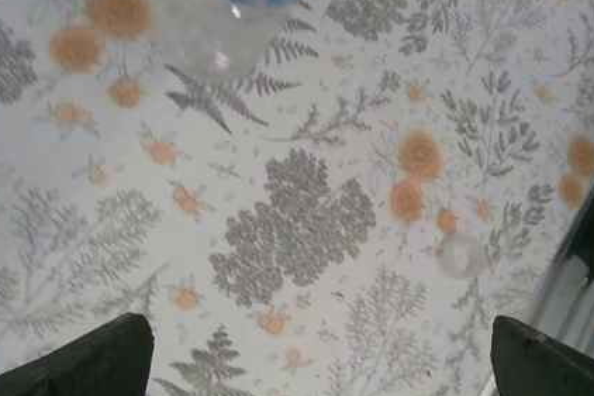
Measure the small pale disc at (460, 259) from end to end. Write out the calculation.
Physical size: about 3.7 cm
Opposite edges: (452, 277), (472, 237)
Size in the image = sqrt((472 - 452)^2 + (277 - 237)^2) = 45 px
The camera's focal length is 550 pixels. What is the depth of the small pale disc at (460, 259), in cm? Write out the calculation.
Distance = focal length * physical size / size in the image = 550 * 3.7 / 45 = 45.2 cm
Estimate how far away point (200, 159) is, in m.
0.36
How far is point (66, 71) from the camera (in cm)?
33.8
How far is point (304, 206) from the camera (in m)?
0.39
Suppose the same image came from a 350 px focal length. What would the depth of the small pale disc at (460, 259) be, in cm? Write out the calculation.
Distance = focal length * physical size / size in the image = 350 * 3.7 / 45 = 28.8 cm
